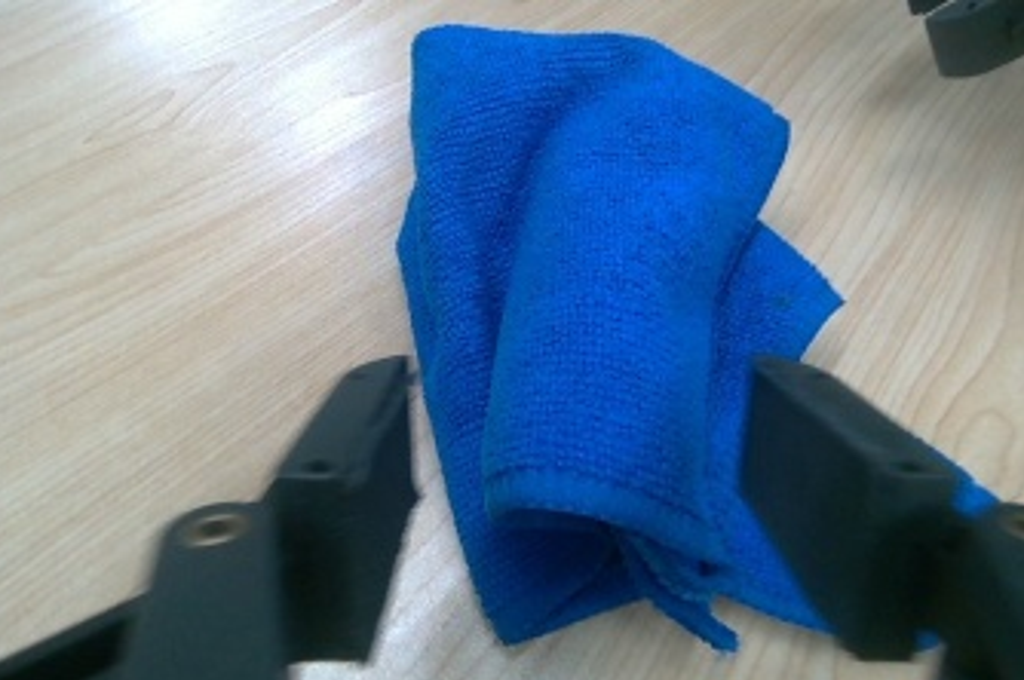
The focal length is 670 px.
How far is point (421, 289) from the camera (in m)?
0.174
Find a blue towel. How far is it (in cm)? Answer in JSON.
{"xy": [605, 283], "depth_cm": 13.3}
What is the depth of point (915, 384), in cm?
17.6
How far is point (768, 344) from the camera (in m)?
0.169
